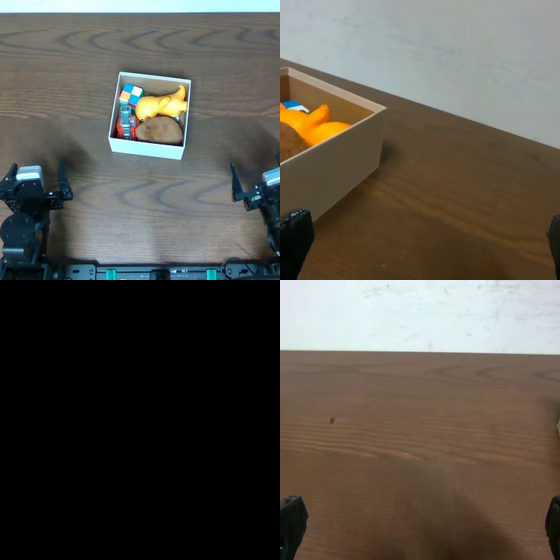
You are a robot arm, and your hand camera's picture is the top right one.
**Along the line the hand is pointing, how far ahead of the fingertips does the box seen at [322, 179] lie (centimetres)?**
15.1 cm.

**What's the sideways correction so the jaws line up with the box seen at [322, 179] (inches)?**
Left 4.5 in.

